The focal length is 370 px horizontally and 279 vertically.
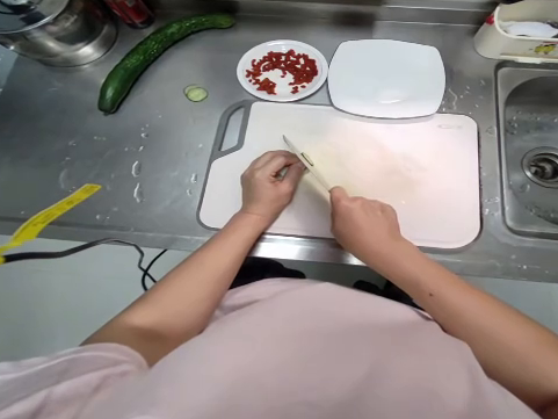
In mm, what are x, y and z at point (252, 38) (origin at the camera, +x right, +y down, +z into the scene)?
(-48, -389, 569)

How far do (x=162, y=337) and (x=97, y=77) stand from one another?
54.7 cm

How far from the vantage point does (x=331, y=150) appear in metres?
0.544

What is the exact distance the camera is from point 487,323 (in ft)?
1.151

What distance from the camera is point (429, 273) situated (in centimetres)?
38.0

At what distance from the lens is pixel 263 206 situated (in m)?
0.487

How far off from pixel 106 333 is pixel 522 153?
784 millimetres

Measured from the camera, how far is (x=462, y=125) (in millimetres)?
518

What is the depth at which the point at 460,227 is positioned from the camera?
0.515 m

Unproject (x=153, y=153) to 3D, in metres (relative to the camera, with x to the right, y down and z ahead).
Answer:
(-0.194, -0.118, 0.577)

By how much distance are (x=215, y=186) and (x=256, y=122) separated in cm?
14.2

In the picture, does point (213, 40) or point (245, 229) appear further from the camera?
point (213, 40)

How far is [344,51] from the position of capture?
52.6 centimetres

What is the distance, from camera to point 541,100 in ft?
1.999

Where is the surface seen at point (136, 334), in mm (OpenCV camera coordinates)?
(-121, 136, 370)

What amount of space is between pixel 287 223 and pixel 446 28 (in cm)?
49.5

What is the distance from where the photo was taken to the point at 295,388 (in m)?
0.247

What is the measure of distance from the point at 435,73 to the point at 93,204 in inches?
23.02

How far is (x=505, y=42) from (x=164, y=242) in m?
0.649
